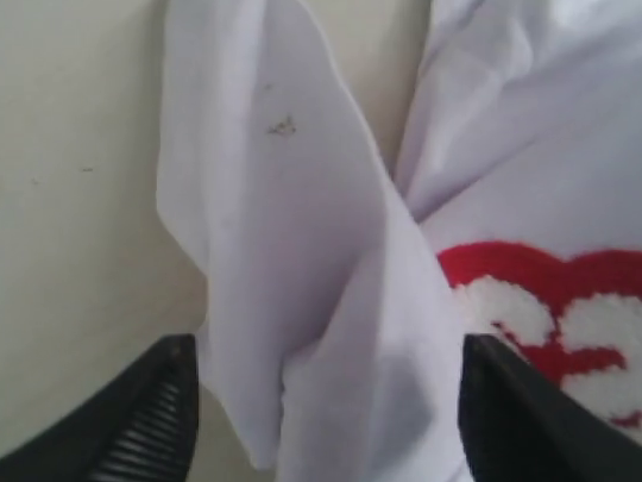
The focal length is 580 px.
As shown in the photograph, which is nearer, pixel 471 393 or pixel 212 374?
pixel 471 393

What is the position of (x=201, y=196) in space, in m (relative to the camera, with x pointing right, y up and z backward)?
(-0.039, 0.014, -0.192)

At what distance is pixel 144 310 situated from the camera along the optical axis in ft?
0.668

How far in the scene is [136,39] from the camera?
0.613ft

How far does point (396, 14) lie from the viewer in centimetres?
19.1

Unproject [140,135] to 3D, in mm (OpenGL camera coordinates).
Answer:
(-59, 35, -192)

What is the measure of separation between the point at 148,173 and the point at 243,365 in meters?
0.071

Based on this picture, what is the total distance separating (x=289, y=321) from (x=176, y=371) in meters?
0.082

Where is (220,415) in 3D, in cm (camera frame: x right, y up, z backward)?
(-3.5, -6.1, -20.7)

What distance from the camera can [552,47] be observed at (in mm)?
190

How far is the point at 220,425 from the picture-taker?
0.209m

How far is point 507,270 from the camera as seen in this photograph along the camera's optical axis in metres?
0.174

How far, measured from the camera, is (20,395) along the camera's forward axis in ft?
0.675

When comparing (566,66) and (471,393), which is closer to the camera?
(471,393)

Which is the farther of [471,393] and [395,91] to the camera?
[395,91]

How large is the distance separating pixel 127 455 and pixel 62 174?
0.134 meters

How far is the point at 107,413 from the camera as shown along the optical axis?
85 mm

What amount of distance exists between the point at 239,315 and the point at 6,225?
8.3 centimetres

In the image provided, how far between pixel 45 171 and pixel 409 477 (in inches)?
5.71

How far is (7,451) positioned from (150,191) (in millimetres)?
105

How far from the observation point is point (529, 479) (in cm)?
8.7
